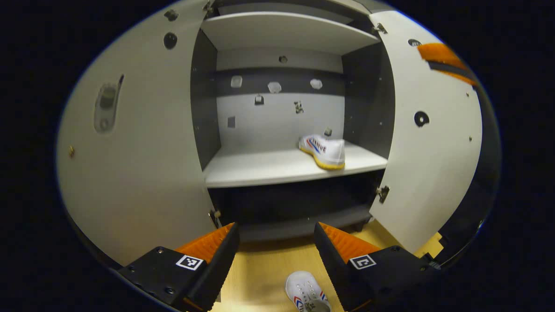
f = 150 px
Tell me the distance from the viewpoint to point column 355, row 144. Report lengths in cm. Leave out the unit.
47
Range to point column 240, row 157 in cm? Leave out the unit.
41
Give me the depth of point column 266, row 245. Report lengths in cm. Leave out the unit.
43
